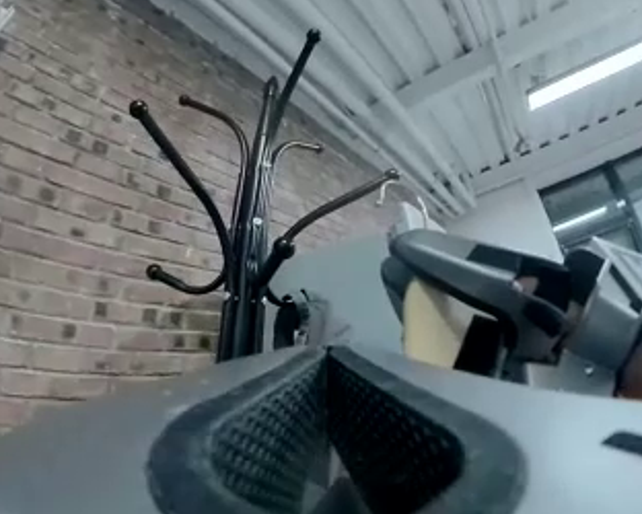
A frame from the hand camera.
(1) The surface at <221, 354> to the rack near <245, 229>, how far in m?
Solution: Looks like 0.16 m.
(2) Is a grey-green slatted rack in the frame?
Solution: No
